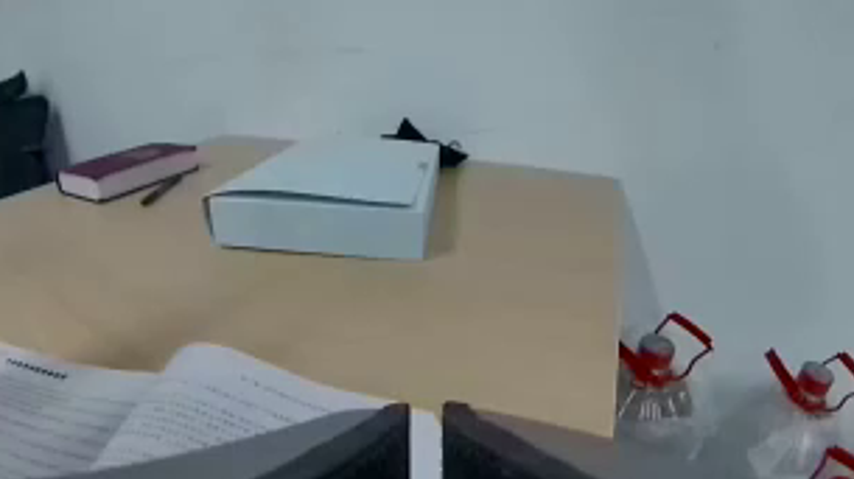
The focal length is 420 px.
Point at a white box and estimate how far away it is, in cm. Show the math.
Position in the image: (326, 197)
Opposite edges: (223, 187), (433, 203)
Size in the image = sqrt((433 - 223)^2 + (203 - 187)^2) = 211 px
True size: about 22.5 cm
Distance = focal length * true size / size in the image = 420 * 22.5 / 211 = 44.8 cm
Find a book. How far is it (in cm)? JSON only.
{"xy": [107, 177], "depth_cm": 57.8}
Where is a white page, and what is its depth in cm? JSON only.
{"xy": [71, 413], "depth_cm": 19.7}
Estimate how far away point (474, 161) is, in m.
0.833
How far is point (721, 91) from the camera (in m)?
0.617
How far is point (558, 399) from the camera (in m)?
0.256
